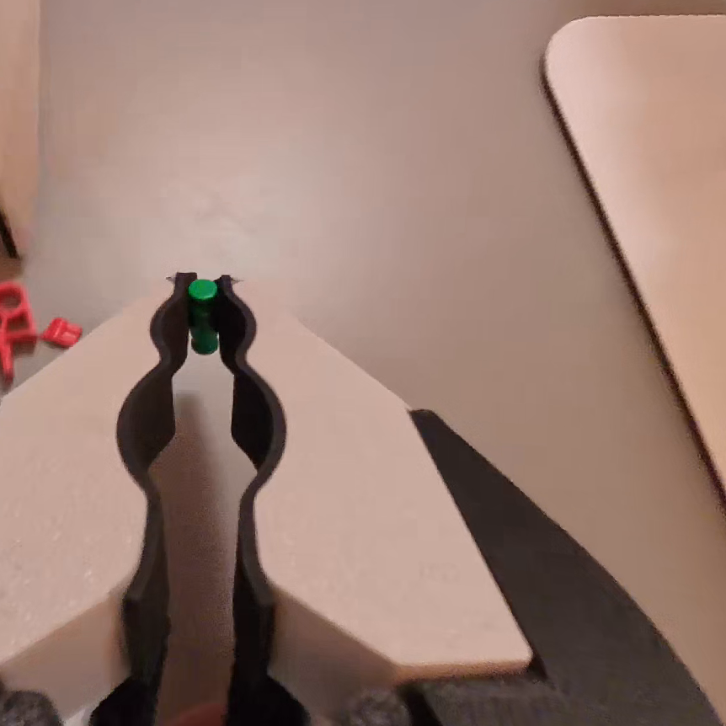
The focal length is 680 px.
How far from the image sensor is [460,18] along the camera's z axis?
24.9cm

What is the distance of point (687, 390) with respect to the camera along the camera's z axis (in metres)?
0.219

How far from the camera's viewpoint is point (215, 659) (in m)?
0.149

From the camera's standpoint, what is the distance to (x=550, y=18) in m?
0.265

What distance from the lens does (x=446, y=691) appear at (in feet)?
0.216
